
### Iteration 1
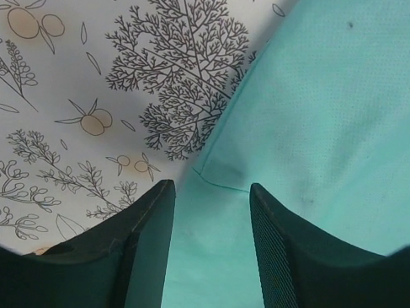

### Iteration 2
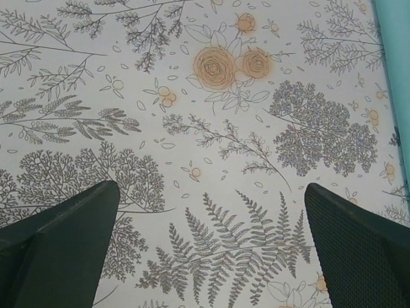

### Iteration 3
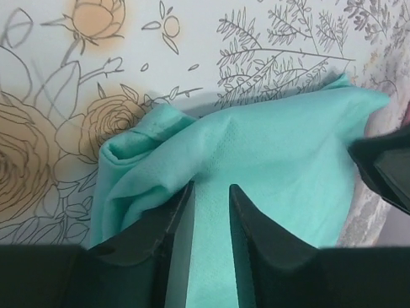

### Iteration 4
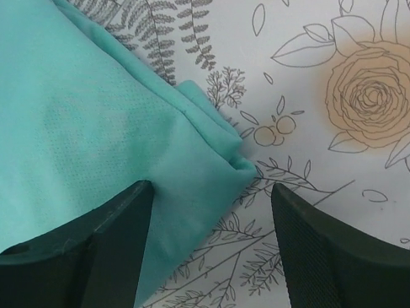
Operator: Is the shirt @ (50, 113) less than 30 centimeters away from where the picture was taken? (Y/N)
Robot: Y.
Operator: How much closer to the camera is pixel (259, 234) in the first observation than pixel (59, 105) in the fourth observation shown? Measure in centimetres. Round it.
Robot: 2 centimeters.
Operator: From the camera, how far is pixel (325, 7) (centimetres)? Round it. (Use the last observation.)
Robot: About 13 centimeters.
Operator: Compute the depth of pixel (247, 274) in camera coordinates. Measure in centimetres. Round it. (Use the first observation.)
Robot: About 21 centimeters.
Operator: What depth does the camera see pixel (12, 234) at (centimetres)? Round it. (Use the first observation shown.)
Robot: About 18 centimeters.
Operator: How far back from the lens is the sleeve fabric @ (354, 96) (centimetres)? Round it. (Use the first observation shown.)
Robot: About 14 centimeters.
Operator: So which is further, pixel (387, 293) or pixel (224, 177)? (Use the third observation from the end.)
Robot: Pixel (224, 177).
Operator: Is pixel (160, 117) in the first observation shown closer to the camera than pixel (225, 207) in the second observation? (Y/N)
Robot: Y.
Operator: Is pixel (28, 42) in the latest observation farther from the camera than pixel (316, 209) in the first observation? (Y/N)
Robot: N.
